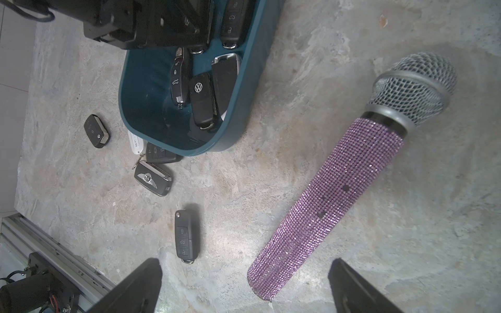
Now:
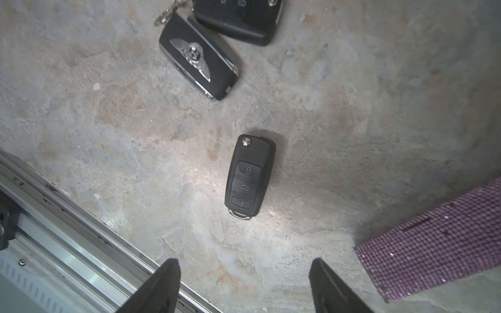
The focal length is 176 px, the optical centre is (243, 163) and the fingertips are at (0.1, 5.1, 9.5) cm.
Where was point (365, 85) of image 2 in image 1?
[229, 166]
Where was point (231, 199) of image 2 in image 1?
[178, 252]
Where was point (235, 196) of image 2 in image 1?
[179, 248]
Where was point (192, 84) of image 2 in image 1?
[151, 191]
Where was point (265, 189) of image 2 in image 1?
[199, 240]
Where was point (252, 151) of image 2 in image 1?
[181, 219]
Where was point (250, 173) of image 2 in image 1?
[183, 232]
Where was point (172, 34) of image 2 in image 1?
[138, 172]
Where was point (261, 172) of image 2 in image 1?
[188, 230]
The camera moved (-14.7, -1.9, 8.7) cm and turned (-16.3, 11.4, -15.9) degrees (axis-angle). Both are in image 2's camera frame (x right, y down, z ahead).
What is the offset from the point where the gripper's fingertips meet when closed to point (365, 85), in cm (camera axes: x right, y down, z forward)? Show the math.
Match in image 1: (229, 166)
Lens distortion: small
Without the rotation = (229, 166) rotated by (16.3, -11.4, 15.9) degrees = (199, 105)
Shift in x = 199 - 365 = -166 px
Pixels from centre = 199 - 243 = -44 px
Depth = (focal length × move right - pixels from centre × move ahead) / shift = (176 × (-14.7) - (-44) × 8.7) / (-166) = (-2587.2 - (-382.8)) / (-166) = -2204.4 / (-166) = 13.3 cm
Right of the camera ≈ 9.2 cm
Down from the camera ≈ -5.5 cm
From the fingertips = (right, down, depth) - fingertips = (9.2, -5.5, 13.3) - (0.1, 5.1, 9.5) = (9.1, -10.6, 3.8) cm
Would closing now pinch that exact spot? no
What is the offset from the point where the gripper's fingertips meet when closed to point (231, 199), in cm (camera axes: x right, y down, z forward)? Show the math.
Match in image 1: (178, 252)
Lens distortion: small
Without the rotation = (178, 252) rotated by (16.3, -11.4, 15.9) degrees = (126, 176)
Shift in x = 126 - 231 = -105 px
Pixels from centre = 126 - 243 = -117 px
Depth = (focal length × move right - pixels from centre × move ahead) / shift = (176 × (-14.7) - (-117) × 8.7) / (-105) = (-2587.2 - (-1017.9)) / (-105) = -1569.3 / (-105) = 14.9 cm
Right of the camera ≈ -1.1 cm
Down from the camera ≈ 2.9 cm
From the fingertips = (right, down, depth) - fingertips = (-1.1, 2.9, 14.9) - (0.1, 5.1, 9.5) = (-1.2, -2.2, 5.4) cm
Would closing now pinch that exact spot? no
